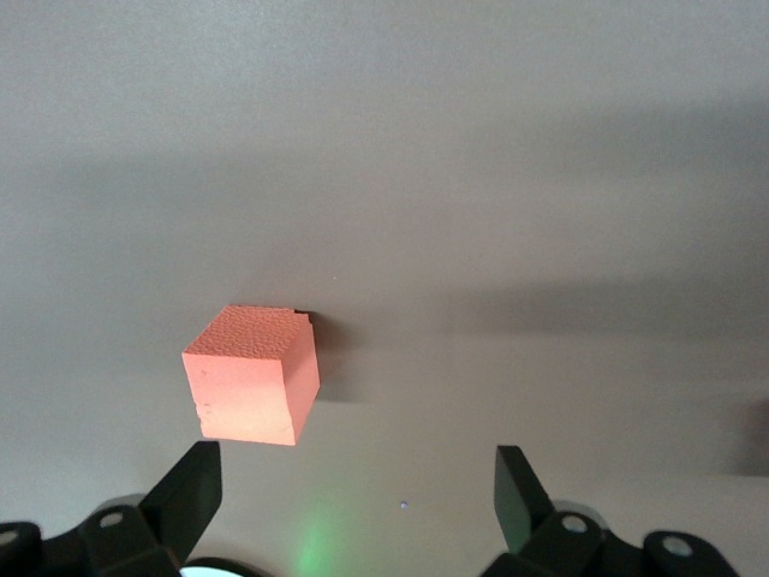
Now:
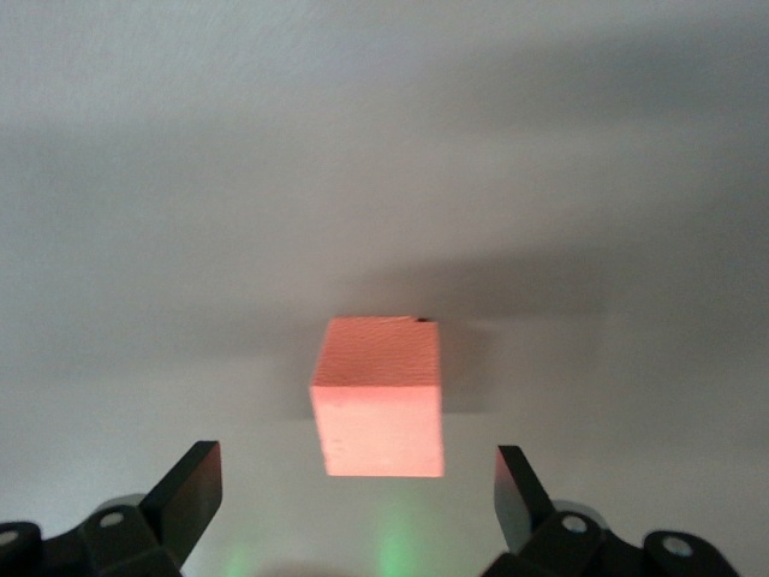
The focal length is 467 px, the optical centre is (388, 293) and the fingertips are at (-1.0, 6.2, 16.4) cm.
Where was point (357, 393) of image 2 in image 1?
[220, 362]
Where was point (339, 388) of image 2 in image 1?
[205, 357]
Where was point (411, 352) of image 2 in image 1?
[276, 334]
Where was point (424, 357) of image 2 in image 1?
[284, 338]
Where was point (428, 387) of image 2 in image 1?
[277, 361]
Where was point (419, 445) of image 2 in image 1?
[274, 413]
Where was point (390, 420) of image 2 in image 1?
[248, 388]
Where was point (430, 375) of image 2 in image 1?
[282, 352]
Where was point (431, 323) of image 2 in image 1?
[303, 315]
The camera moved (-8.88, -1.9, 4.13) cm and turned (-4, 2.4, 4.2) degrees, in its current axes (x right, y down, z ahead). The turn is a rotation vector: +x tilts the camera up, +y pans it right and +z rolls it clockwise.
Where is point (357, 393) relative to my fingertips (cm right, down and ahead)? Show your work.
Same point in image 1: (220, 362)
Lens distortion: small
Corrected for the turn = (220, 362) rotated by (4, -2.4, -4.2) degrees = (204, 343)
Shift in x = 204 - 357 = -153 px
Pixels from centre = 204 - 388 = -184 px
Depth = (focal length × move right - pixels from centre × move ahead) / shift = (467 × (-8.88) - (-184) × 4.13) / (-153) = (-4146.96 - (-759.92)) / (-153) = -3387.04 / (-153) = 22.1 cm
Right of the camera = (x - centre x) × depth / focal length = (357 - 388) × 22.1 / 467 = -1.5 cm
Down from the camera = (y - centre y) × depth / focal length = (393 - 293) × 22.1 / 467 = 4.7 cm
Offset = (right, down, depth) - fingertips = (-1.5, 4.7, 22.1) - (-1.0, 6.2, 16.4) = (-0.5, -1.5, 5.7) cm
Between the fingers? no
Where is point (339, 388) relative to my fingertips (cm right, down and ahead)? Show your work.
Same point in image 1: (205, 357)
Lens distortion: small
Corrected for the turn = (205, 357) rotated by (4, -2.4, -4.2) degrees = (188, 339)
Shift in x = 188 - 339 = -151 px
Pixels from centre = 188 - 388 = -200 px
Depth = (focal length × move right - pixels from centre × move ahead) / shift = (467 × (-8.88) - (-200) × 4.13) / (-151) = (-4146.96 - (-826)) / (-151) = -3320.96 / (-151) = 22.0 cm
Right of the camera = (x - centre x) × depth / focal length = (339 - 388) × 22.0 / 467 = -2.3 cm
Down from the camera = (y - centre y) × depth / focal length = (388 - 293) × 22.0 / 467 = 4.5 cm
Offset = (right, down, depth) - fingertips = (-2.3, 4.5, 22.0) - (-1.0, 6.2, 16.4) = (-1.3, -1.7, 5.6) cm
Between the fingers? no
